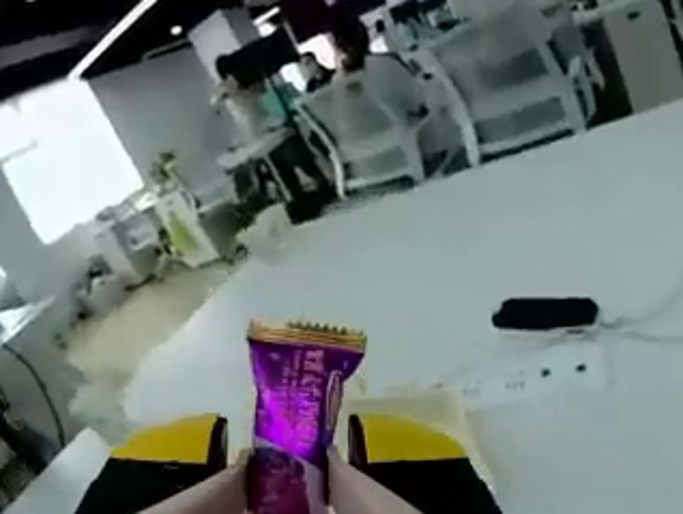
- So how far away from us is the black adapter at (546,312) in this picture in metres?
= 0.424
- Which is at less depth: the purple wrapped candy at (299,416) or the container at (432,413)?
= purple wrapped candy
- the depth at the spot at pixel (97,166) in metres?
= 4.783
